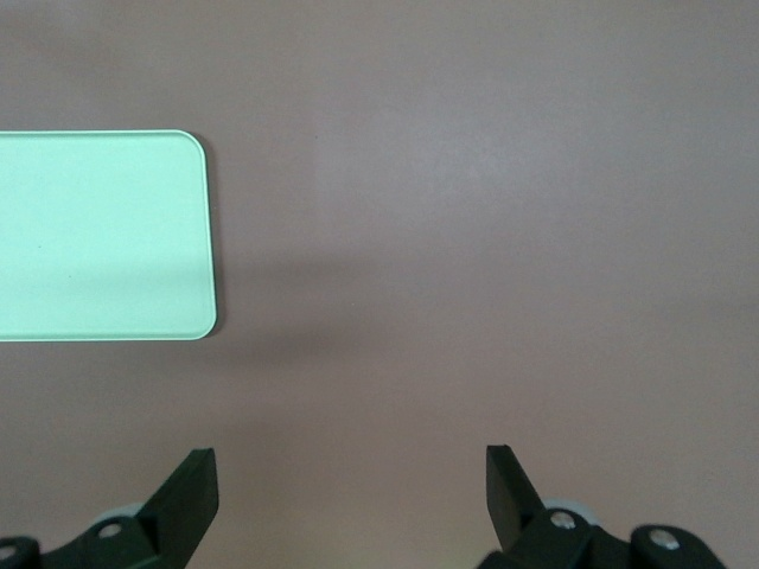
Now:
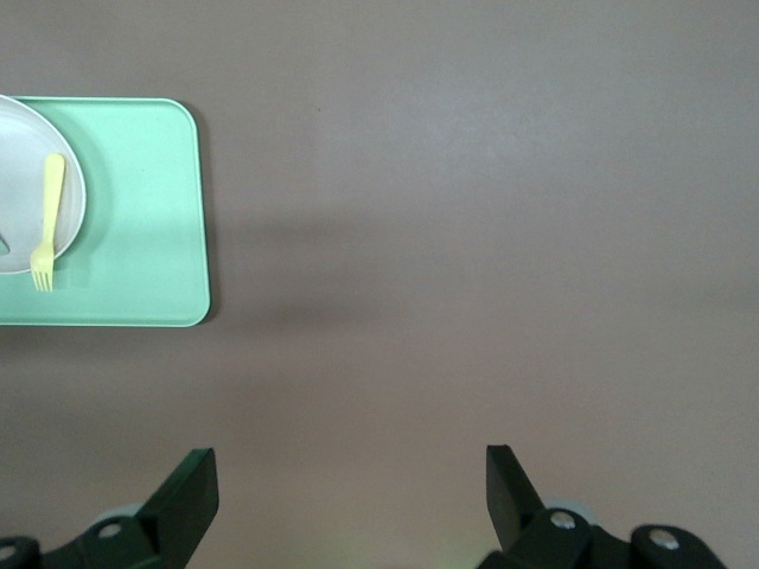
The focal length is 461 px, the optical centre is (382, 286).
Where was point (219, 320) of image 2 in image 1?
[226, 335]
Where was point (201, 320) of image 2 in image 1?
[206, 334]
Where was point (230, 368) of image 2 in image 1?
[236, 380]
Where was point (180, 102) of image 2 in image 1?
[190, 132]
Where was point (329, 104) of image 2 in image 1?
[325, 133]
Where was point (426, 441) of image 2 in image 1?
[424, 447]
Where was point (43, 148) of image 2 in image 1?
[64, 179]
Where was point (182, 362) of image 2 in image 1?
[190, 376]
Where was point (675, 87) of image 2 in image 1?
[638, 109]
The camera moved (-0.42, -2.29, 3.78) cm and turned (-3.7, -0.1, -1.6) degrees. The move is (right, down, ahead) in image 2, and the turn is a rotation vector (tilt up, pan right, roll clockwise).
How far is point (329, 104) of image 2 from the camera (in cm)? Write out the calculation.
Same point in image 1: (325, 133)
Lens distortion: small
Corrected for the turn = (325, 133) rotated by (3.7, 0.1, 1.6) degrees = (329, 98)
Shift in y = 98 − 104 = -6 px, too small to triangulate
Depth ≈ 51.3 cm
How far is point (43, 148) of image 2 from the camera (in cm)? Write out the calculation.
Same point in image 1: (64, 179)
Lens distortion: small
Corrected for the turn = (64, 179) rotated by (3.7, 0.1, 1.6) degrees = (63, 138)
Shift in x = 63 − 43 = 20 px
Pixels from centre = 63 − 382 = -319 px
Depth = (focal length × move right − pixels from centre × move ahead) ÷ shift = (461 × (-0.42) − (-319) × 3.78) ÷ 20 = (-193.62 − (-1205.82)) ÷ 20 = 1012.2 ÷ 20 = 50.6 cm
